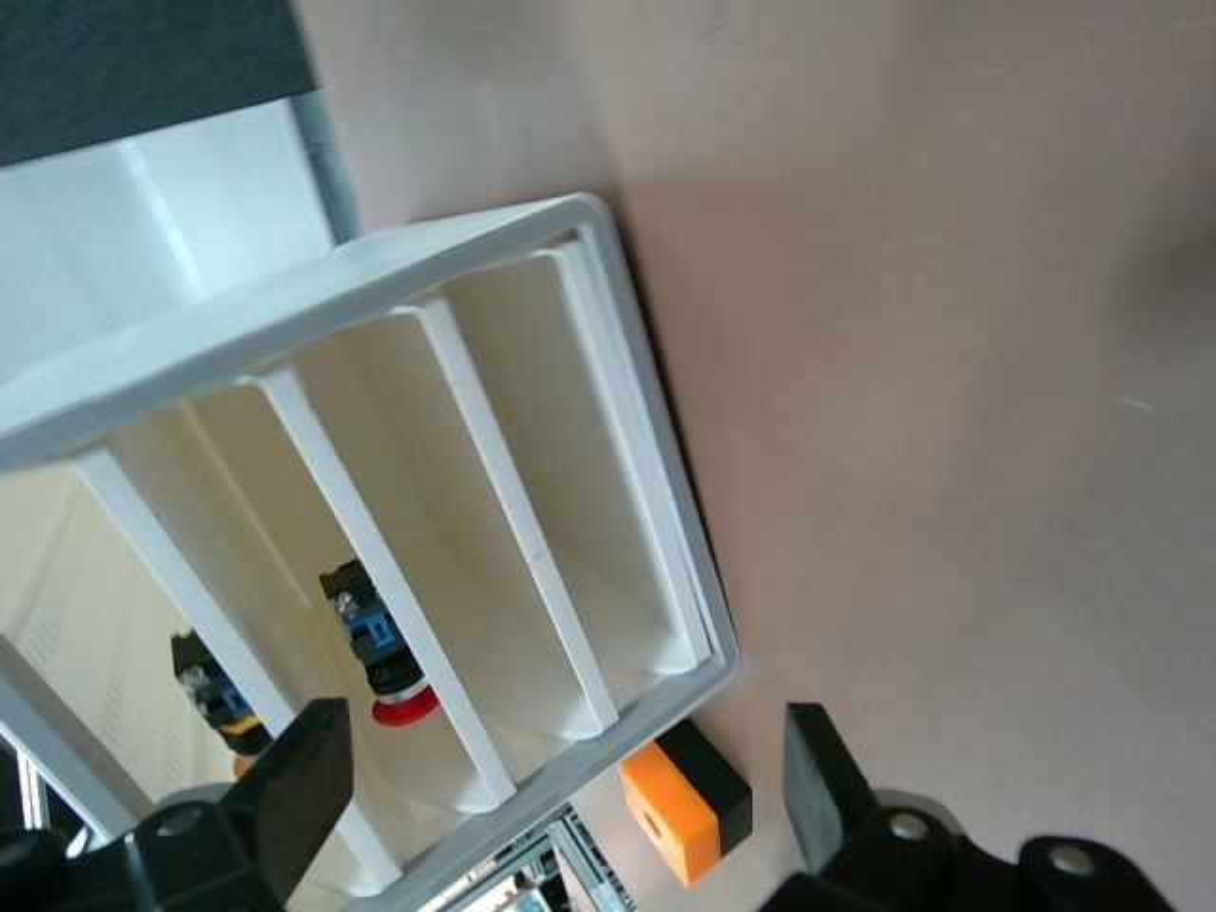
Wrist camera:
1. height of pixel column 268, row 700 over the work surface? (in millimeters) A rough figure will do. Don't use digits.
Two hundred nineteen millimetres.
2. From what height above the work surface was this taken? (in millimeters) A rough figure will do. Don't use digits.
One hundred seventy-four millimetres.
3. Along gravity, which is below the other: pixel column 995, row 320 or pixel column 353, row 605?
Pixel column 995, row 320.
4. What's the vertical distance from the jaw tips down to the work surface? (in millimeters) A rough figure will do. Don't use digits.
One hundred forty-seven millimetres.
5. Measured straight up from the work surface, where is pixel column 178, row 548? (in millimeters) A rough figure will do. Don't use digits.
Two hundred eighteen millimetres.
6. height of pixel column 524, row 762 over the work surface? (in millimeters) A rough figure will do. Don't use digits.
One hundred thirty-four millimetres.
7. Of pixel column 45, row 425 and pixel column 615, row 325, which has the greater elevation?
Pixel column 45, row 425.
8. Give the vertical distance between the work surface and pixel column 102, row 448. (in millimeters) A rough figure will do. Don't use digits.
Two hundred twenty-two millimetres.
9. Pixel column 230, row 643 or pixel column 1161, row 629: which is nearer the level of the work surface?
Pixel column 1161, row 629.
